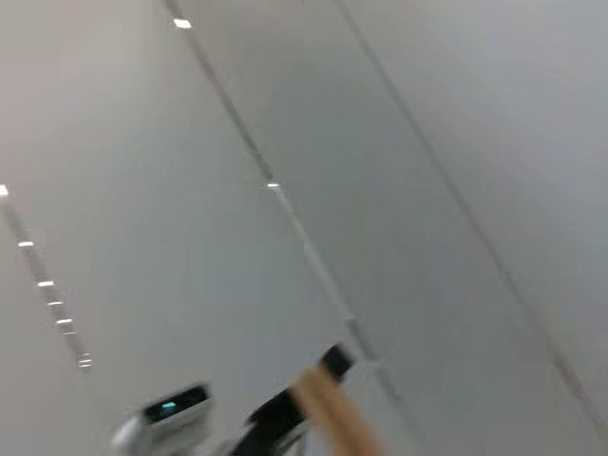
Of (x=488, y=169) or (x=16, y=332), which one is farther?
(x=488, y=169)

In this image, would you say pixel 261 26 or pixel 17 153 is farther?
pixel 261 26

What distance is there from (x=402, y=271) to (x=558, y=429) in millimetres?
361

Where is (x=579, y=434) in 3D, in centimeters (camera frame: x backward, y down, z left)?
(-96.0, 33.9, -44.6)

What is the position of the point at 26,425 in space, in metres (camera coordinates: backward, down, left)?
(-0.787, 0.265, 0.385)

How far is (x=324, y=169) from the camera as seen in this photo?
3.294 feet

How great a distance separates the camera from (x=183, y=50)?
3.440 feet

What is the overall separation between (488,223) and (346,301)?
29.4 centimetres

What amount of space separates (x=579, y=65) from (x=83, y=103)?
31.35 inches

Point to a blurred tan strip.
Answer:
(332, 422)

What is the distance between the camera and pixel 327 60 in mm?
1063

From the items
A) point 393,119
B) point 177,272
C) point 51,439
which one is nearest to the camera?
point 51,439

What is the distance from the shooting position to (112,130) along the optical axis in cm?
95.4

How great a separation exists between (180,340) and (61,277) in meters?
0.199

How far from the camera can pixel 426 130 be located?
104.1 cm

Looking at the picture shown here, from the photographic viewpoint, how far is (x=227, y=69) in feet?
3.372

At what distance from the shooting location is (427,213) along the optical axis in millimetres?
1017

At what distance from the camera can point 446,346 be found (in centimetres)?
95.8
